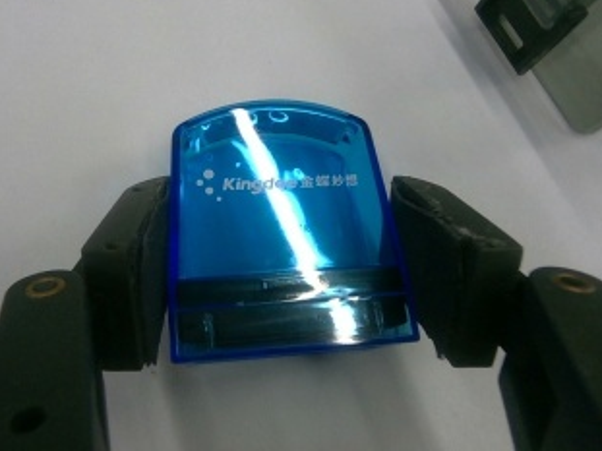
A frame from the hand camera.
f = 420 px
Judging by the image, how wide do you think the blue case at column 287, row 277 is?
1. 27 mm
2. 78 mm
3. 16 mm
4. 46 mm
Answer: 4. 46 mm
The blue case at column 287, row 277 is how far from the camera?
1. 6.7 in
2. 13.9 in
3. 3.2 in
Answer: 3. 3.2 in
